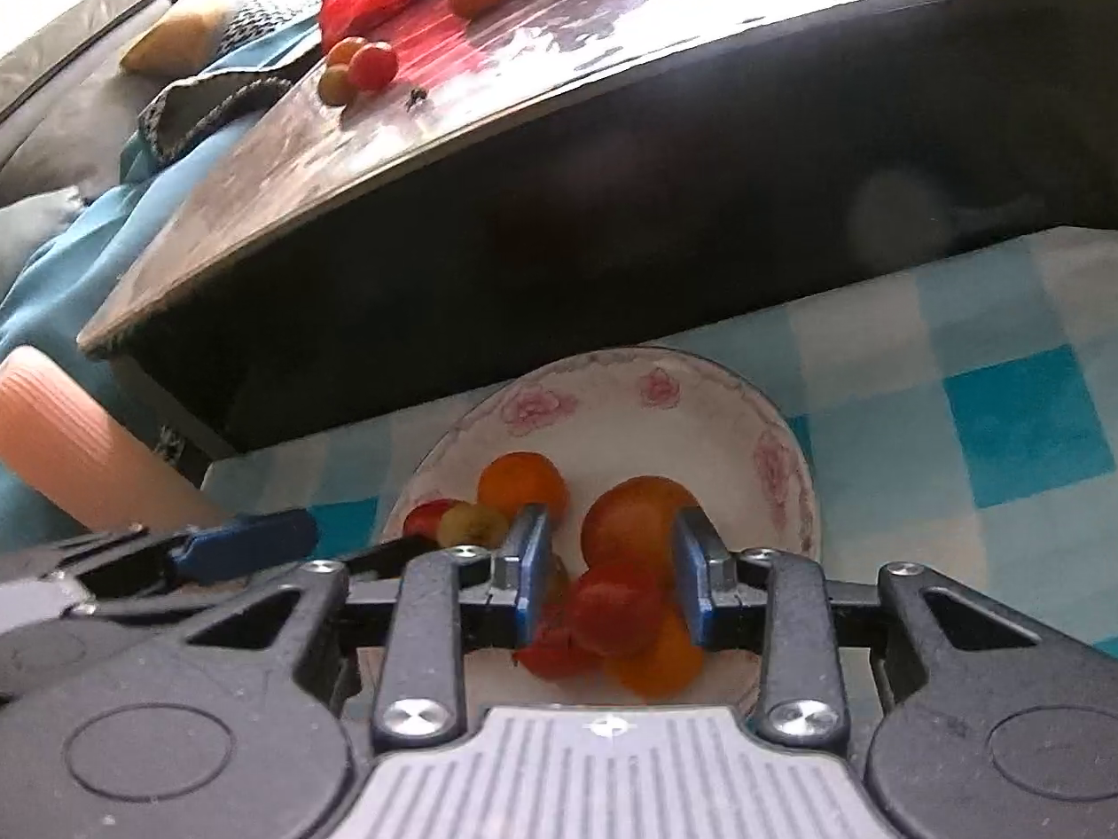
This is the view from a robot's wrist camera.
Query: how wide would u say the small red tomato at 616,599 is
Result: 0.030m
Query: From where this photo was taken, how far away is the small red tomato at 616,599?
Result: 0.190m
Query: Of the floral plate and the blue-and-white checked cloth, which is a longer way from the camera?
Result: the floral plate
